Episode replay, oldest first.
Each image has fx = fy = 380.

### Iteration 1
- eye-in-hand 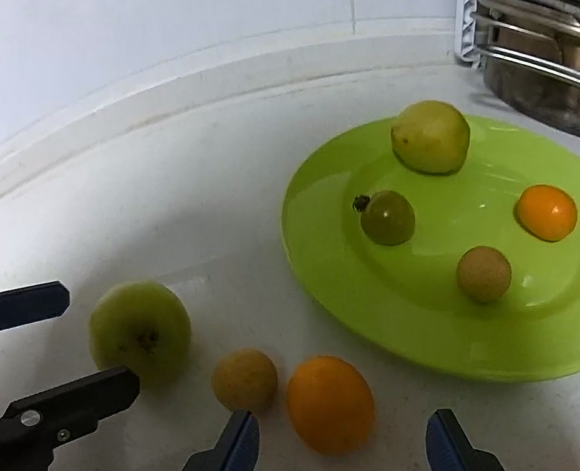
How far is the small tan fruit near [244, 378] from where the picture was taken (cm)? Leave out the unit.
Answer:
14.2
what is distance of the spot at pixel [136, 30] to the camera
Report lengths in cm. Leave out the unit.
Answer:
35.6
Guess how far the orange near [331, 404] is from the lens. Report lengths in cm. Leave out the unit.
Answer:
12.4

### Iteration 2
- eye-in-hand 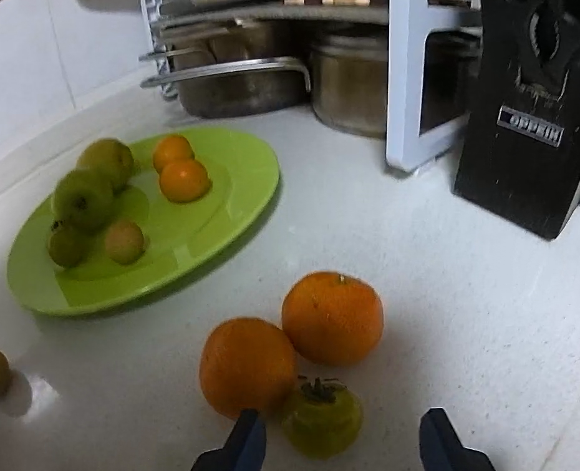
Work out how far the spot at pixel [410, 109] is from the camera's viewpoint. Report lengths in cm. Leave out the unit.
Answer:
23.3
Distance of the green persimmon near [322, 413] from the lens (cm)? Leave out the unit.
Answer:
11.9
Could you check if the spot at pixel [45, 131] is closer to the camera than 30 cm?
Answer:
No.

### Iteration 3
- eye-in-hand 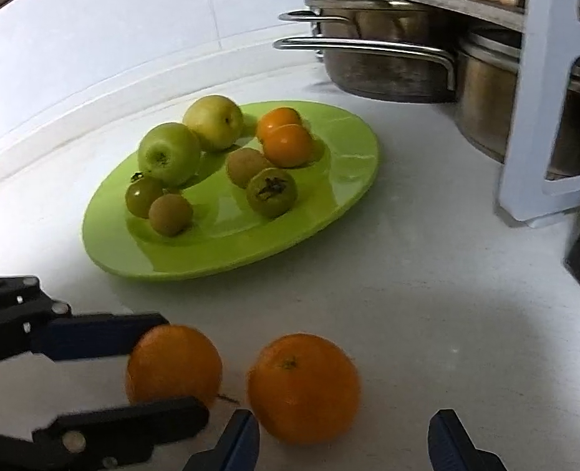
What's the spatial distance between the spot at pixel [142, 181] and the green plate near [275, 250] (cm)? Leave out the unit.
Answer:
12.7
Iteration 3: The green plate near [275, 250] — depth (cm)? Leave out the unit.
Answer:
19.2
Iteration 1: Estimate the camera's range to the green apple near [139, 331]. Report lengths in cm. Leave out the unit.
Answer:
14.9
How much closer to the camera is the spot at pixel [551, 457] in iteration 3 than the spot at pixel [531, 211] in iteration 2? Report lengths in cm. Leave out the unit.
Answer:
10.6
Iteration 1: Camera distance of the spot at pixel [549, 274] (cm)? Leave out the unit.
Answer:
16.9
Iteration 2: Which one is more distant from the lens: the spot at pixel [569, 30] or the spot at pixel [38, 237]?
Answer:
spot at pixel [38, 237]
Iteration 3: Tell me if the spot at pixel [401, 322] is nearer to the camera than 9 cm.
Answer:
No.
